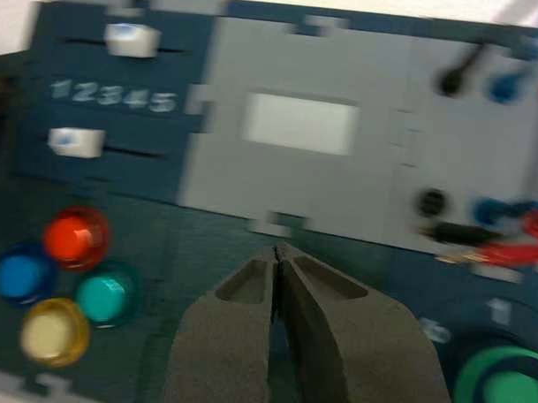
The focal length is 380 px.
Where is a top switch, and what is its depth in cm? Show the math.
Position in the image: (132, 40)
Opposite edges: (105, 38), (157, 42)
Size in the image = √((157 - 105)² + (42 - 38)²) = 52 px
Real size ≈ 2.5 cm
Distance from the camera = focal length × real size / size in the image = 380 × 2.5 / 52 = 18.3 cm
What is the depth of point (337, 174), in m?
0.174
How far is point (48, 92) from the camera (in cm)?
20.2
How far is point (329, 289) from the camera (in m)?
0.095
